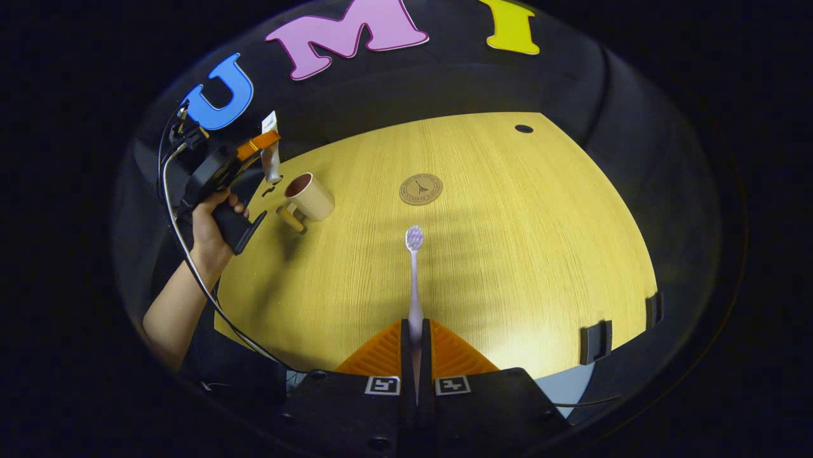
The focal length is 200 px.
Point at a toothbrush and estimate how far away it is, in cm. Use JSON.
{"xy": [413, 237], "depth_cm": 18.7}
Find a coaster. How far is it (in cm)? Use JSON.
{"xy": [422, 188], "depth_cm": 40.1}
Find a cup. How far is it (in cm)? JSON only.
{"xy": [309, 198], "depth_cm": 36.3}
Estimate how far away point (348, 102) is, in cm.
45.9
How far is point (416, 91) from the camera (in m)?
0.44
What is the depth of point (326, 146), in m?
0.62
